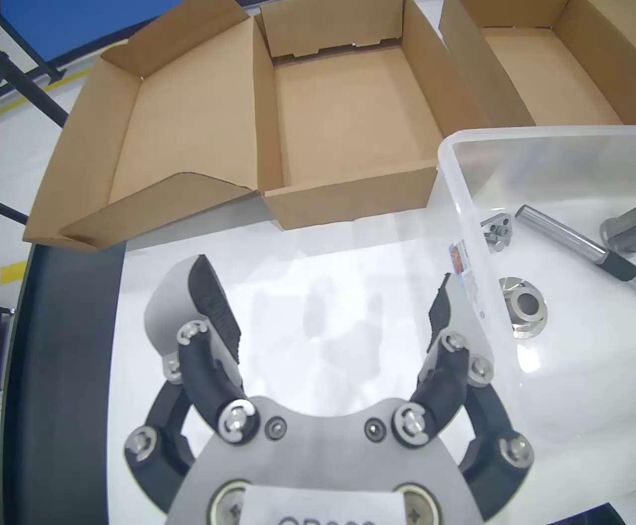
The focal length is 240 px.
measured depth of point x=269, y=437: 6 centimetres
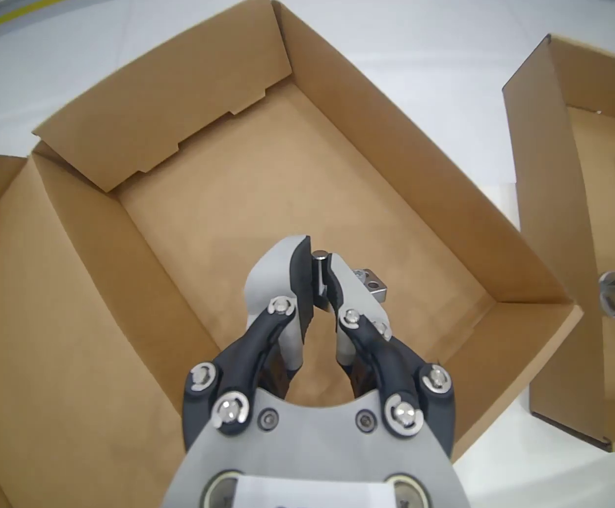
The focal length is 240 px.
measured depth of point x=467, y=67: 28 centimetres
